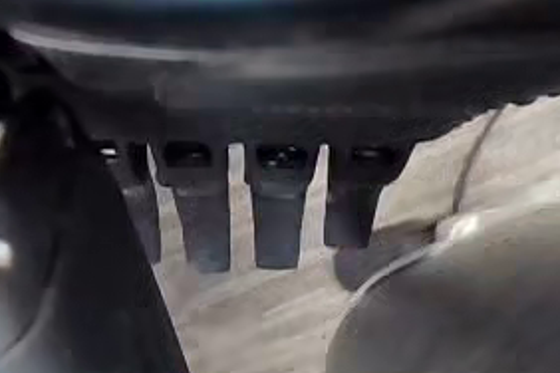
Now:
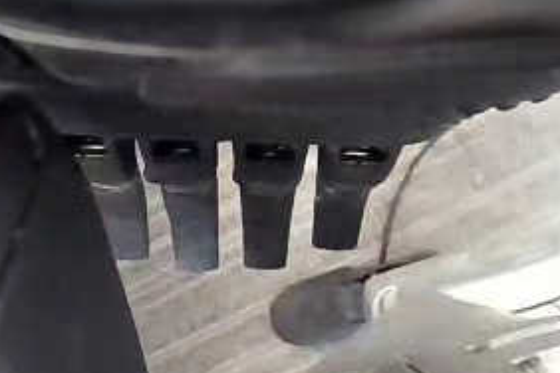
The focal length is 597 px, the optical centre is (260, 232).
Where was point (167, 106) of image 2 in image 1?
on the gripper
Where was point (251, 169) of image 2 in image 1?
on the gripper
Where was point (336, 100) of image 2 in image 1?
on the gripper
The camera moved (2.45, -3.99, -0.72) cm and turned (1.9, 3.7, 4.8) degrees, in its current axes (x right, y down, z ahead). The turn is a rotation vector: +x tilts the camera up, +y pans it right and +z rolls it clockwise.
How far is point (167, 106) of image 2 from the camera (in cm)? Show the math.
Same point in image 1: it moves with the camera, so can't triangulate
Depth by eye ≈ 7.2 cm
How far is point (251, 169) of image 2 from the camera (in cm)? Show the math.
Same point in image 1: it moves with the camera, so can't triangulate
Depth by eye ≈ 12.4 cm
